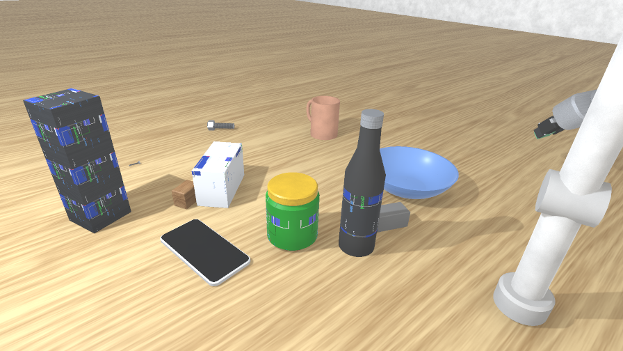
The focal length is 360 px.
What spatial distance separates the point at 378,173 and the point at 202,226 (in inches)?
12.37

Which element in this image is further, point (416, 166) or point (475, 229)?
point (416, 166)

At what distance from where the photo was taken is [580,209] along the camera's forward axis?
382 mm

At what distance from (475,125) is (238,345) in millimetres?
943

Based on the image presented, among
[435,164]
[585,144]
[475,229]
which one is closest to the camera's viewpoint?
[585,144]

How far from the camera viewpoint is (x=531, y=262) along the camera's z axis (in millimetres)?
444

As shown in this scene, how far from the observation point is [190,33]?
2.313m

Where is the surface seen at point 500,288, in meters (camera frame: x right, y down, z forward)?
(0.256, 0.153, 0.483)

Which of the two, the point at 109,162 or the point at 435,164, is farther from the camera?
the point at 435,164

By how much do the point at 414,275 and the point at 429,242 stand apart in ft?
0.295

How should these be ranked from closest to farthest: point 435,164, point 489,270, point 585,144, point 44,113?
point 585,144 < point 44,113 < point 489,270 < point 435,164

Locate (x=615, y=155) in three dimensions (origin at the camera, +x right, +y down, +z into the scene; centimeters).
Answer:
(30.1, -2.0, 35.4)

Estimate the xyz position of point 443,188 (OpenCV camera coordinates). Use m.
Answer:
(0.246, 0.024, 0.664)

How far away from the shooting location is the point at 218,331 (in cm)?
44.9

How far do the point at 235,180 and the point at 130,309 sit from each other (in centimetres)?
30.4

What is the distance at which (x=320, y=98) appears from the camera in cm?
96.5

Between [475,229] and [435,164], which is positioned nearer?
[475,229]

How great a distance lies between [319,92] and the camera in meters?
1.306

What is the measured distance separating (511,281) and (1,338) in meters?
0.652

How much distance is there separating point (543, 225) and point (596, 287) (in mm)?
217

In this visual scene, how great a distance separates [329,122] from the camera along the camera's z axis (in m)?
0.929

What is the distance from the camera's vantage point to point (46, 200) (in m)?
0.676

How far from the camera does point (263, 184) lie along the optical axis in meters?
0.750
